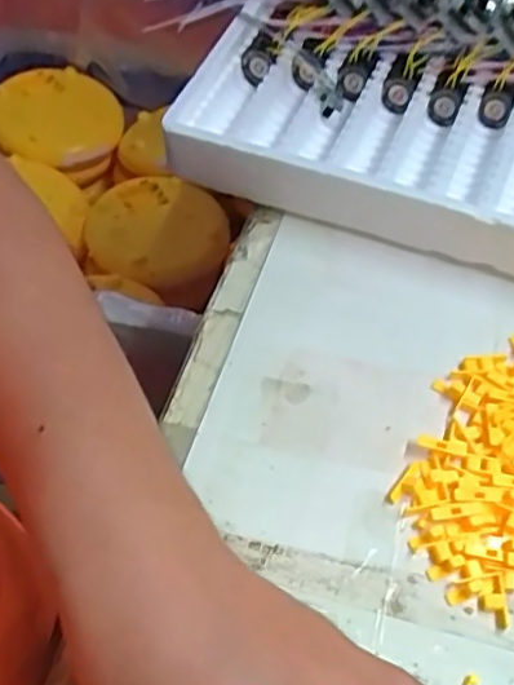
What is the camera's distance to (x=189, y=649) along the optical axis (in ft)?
0.64

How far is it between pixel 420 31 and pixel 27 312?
0.37 metres

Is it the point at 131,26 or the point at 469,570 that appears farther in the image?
the point at 131,26

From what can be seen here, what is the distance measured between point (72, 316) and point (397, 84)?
0.32 m

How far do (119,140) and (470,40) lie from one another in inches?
28.22

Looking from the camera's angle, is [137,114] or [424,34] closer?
[424,34]

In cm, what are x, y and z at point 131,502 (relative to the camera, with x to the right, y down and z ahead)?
(-4.0, 5.2, 23.1)

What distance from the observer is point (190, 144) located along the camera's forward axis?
46.9 cm

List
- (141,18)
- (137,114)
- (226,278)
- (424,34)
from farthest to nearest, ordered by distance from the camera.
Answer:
(137,114)
(141,18)
(424,34)
(226,278)

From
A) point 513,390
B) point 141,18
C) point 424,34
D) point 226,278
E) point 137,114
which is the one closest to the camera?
point 513,390

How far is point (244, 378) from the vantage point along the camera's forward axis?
405mm

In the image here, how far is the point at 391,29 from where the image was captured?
0.54 meters

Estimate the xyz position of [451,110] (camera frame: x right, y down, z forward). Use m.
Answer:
(0.132, -0.153, 0.520)

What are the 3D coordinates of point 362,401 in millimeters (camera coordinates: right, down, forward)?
(58, 33, 396)

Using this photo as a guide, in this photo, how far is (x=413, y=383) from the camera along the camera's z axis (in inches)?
15.96

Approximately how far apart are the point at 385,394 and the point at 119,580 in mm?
225

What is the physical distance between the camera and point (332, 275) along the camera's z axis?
1.488 ft

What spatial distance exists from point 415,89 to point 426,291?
0.16 meters

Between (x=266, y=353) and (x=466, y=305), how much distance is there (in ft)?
0.40

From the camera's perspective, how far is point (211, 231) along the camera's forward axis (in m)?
1.02

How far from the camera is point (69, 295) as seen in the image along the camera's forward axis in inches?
11.93

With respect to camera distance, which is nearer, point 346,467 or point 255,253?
point 346,467

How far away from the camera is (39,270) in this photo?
1.000ft
